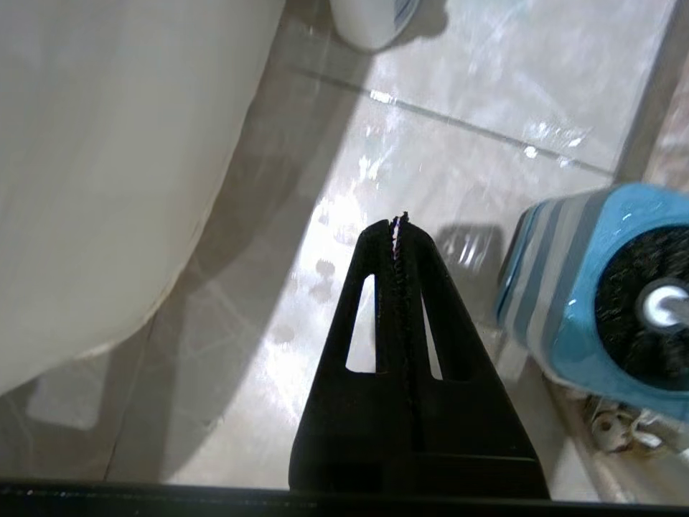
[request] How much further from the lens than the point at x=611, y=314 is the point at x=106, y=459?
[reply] about 216 millimeters
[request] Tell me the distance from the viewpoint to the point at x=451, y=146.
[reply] about 382 millimeters
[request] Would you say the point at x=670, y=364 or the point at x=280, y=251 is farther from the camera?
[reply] the point at x=280, y=251
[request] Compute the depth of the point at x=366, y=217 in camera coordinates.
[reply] about 393 millimeters
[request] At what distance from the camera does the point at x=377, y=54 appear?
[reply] about 383 millimeters
